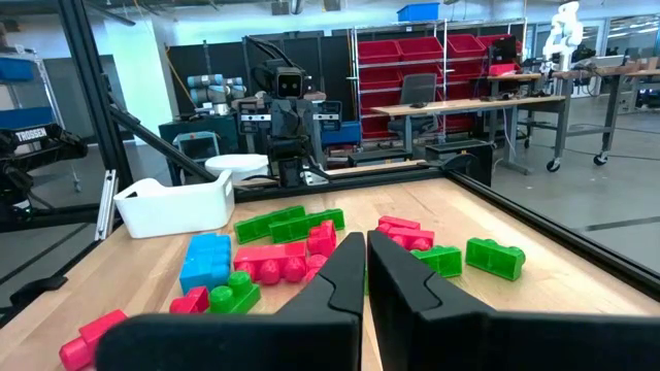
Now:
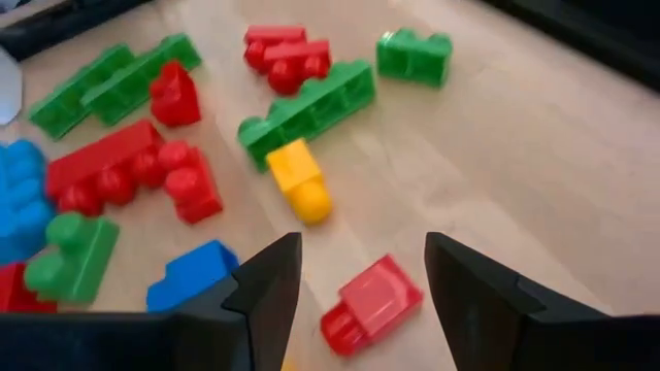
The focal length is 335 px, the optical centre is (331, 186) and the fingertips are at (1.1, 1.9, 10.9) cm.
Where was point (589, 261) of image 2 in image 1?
out of view
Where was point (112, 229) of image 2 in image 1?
[259, 293]
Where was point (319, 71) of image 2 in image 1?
[423, 247]
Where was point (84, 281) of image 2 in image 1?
[236, 310]
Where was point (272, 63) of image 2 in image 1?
[393, 235]
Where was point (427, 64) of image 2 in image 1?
[503, 261]
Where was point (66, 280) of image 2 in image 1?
[227, 306]
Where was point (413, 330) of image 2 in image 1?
out of view
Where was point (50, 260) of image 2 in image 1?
[226, 290]
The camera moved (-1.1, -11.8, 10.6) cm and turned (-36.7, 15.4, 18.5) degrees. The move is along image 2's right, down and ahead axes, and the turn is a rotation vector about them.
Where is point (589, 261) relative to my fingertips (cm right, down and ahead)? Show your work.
Match in image 1: out of view, so can't triangulate
Depth by eye: about 20.0 cm
Right of the camera: about 15.6 cm
Down from the camera: about 4.5 cm
Offset = (right, down, depth) - fingertips = (15.6, 4.5, 20.0) - (1.1, 1.9, 10.9) = (14.5, 2.6, 9.1) cm
Between the fingers? no
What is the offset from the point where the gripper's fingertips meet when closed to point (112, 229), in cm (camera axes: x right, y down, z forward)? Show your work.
Match in image 1: (259, 293)
Lens distortion: small
With the camera's turn undone = (259, 293) rotated by (36.7, -15.4, -18.5) degrees = (163, 109)
Shift in y = 109 - 229 = -120 px
Pixels from centre = 109 - 186 = -77 px
Depth = (focal length * move down - pixels from centre * move ahead) / shift = (335 * (-11.8) - (-77) * 10.6) / (-120) = (-3953 - (-816.2)) / (-120) = -3136.8 / (-120) = 26.1 cm
Right of the camera = (x - centre x) * depth / focal length = (112 - 331) * 26.1 / 335 = -17.1 cm
Down from the camera = (y - centre y) * depth / focal length = (229 - 186) * 26.1 / 335 = 3.4 cm
Offset = (right, down, depth) - fingertips = (-17.1, 3.4, 26.1) - (1.1, 1.9, 10.9) = (-18.2, 1.5, 15.2) cm
Between the fingers? no
